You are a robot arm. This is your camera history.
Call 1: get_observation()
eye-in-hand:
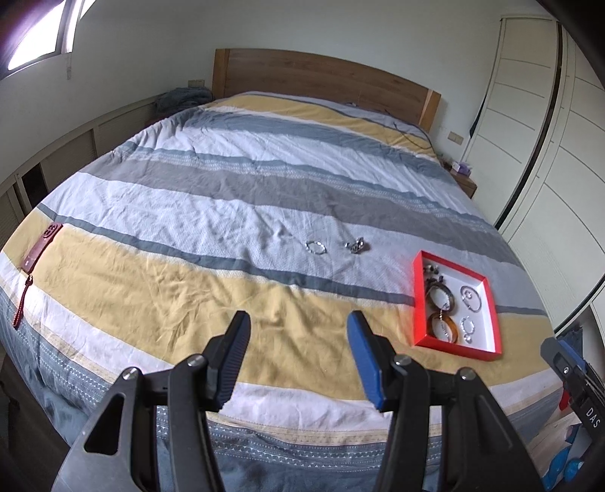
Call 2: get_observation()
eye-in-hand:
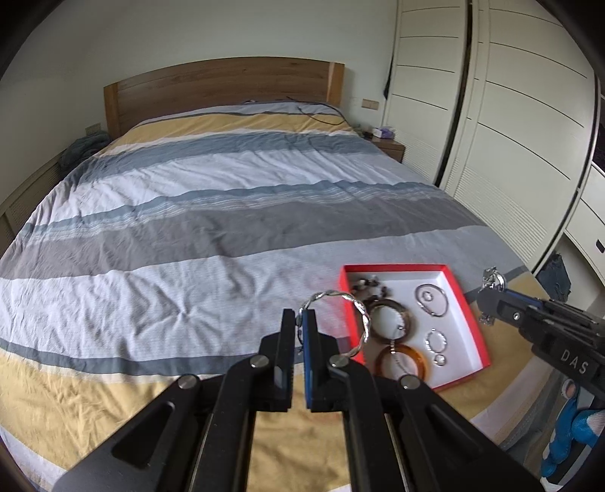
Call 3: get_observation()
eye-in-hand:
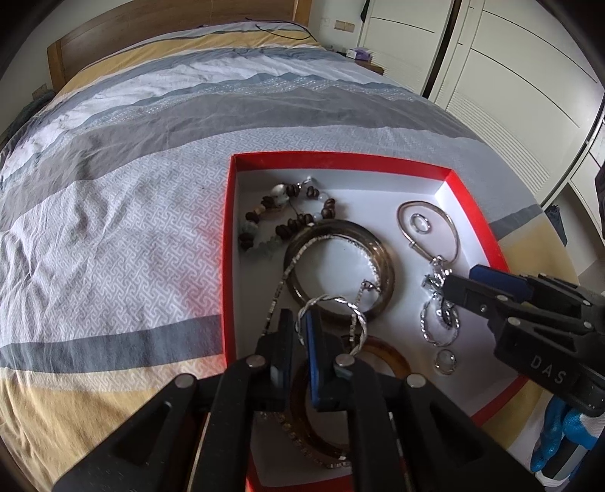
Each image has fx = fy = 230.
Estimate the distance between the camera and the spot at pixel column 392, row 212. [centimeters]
roughly 18.9 centimetres

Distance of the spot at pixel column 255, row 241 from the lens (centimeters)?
roughly 15.5 centimetres

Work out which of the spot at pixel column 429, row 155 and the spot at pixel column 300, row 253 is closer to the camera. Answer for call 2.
the spot at pixel column 300, row 253

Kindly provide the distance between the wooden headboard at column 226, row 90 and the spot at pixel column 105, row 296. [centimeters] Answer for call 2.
roughly 161.3 centimetres

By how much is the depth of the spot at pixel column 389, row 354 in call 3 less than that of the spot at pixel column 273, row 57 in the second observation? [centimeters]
109.8 centimetres

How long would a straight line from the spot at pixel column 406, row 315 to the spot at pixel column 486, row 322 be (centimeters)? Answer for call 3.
roughly 9.1 centimetres

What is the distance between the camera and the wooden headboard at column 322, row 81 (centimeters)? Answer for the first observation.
roughly 142.9 centimetres

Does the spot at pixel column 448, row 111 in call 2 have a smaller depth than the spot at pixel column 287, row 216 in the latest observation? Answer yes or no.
no

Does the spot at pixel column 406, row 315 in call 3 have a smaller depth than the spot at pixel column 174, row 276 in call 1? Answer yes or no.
yes

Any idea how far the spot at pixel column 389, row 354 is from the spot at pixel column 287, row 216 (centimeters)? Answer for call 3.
roughly 11.7 centimetres

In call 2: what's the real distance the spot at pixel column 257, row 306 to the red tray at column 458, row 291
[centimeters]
roughly 33.1 centimetres

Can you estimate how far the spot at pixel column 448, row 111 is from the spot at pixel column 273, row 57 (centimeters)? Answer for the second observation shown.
roughly 128.0 centimetres

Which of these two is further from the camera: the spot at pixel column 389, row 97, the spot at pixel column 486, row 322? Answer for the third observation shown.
the spot at pixel column 389, row 97

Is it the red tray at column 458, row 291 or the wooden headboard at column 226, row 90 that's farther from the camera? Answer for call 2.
the wooden headboard

